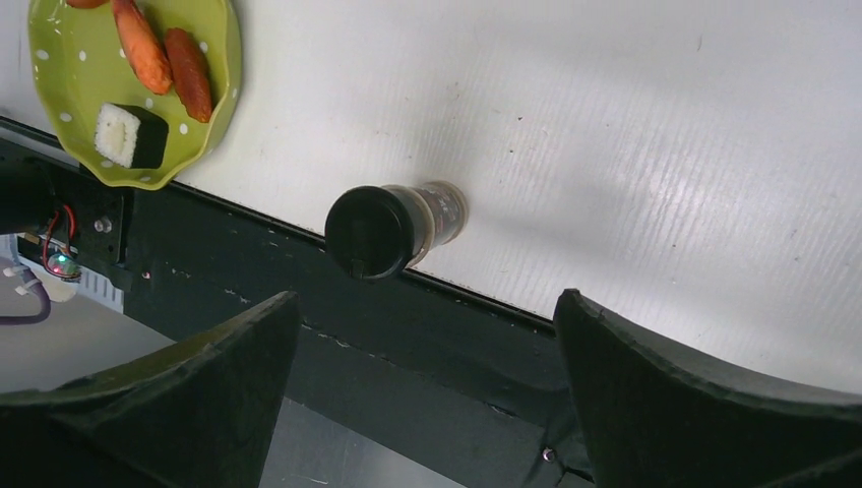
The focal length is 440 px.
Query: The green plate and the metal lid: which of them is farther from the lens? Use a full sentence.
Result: In terms of distance to the camera, between the green plate and the metal lid the larger belongs to the green plate.
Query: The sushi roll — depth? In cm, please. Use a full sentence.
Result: In camera coordinates, the sushi roll has a depth of 31 centimetres.
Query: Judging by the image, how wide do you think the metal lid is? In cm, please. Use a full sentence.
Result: The real-world width of the metal lid is close to 4 centimetres.
